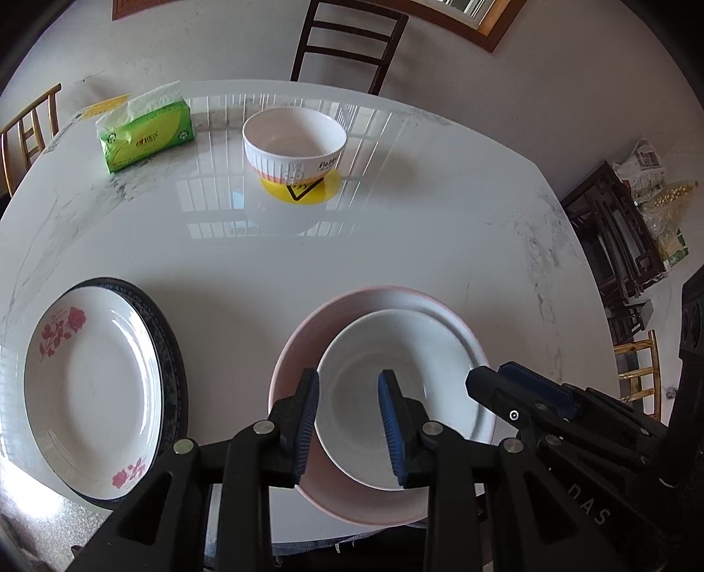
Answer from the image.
Query: Give the depth of the spot at (196, 269) relative to the camera.
A: 13.4 centimetres B: 22.4 centimetres
Result: B
Query: Who is nearer to the camera, the spot at (271, 279) or the spot at (132, 309)?
A: the spot at (132, 309) B: the spot at (271, 279)
Result: A
Query: what is distance of the spot at (228, 87) to the camera
A: 61.4 centimetres B: 21.0 centimetres C: 35.9 centimetres
Result: C
Query: Is it more than 69 centimetres from the camera to the spot at (506, 231)?
A: No B: Yes
Result: A
Query: the depth at the spot at (476, 464)?
A: 13.5 centimetres B: 29.5 centimetres C: 6.2 centimetres
Result: C
Query: Estimate depth: the spot at (457, 125).
A: 5.3 centimetres B: 11.3 centimetres C: 24.0 centimetres D: 51.0 centimetres
Result: D
